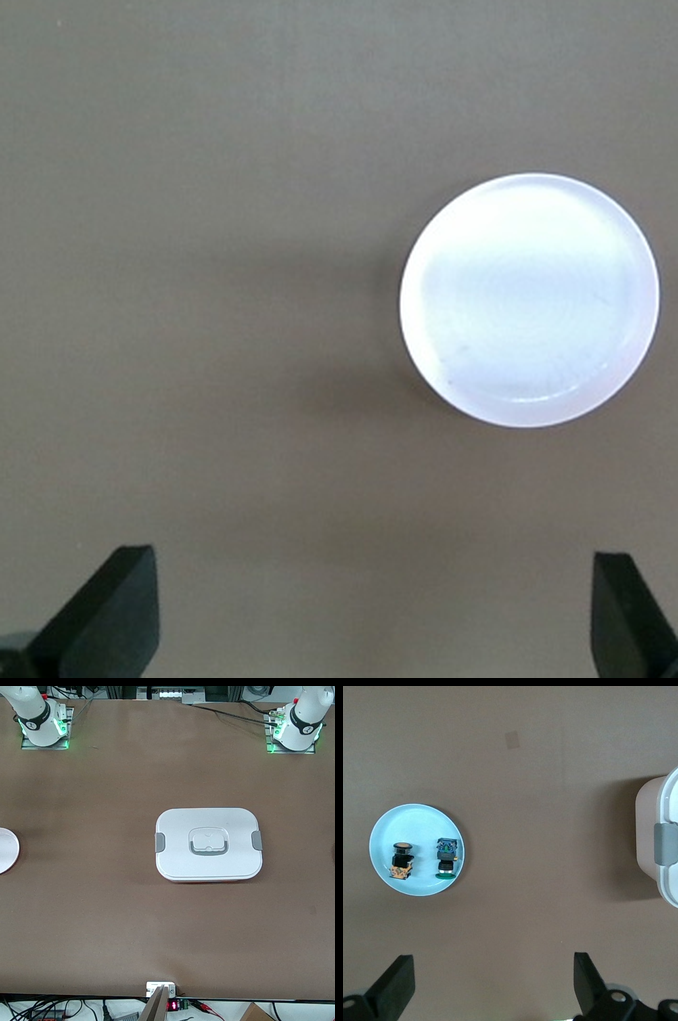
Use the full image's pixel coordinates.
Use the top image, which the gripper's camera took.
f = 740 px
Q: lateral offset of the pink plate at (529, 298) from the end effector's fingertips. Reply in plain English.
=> The lateral offset of the pink plate at (529, 298) from the gripper fingertips is 0.087 metres right.
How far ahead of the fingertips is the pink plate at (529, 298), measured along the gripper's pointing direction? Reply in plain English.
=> In the pointing direction, the distance still to close between the jaws and the pink plate at (529, 298) is 0.383 metres.
